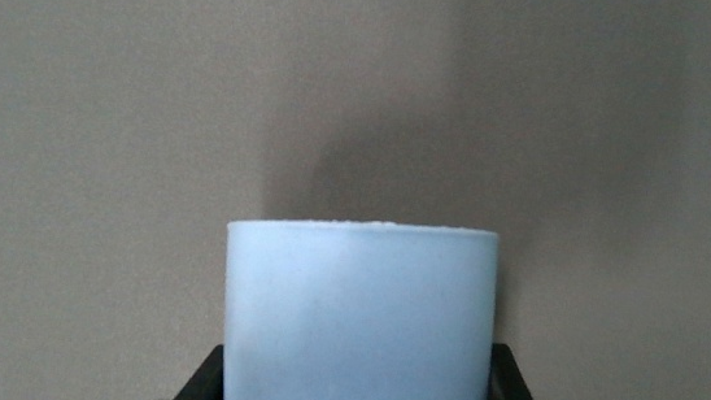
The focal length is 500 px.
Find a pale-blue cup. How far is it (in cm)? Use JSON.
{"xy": [360, 324], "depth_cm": 10.2}
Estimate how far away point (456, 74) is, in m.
0.19
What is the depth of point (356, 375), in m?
0.10
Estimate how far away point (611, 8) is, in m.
0.19
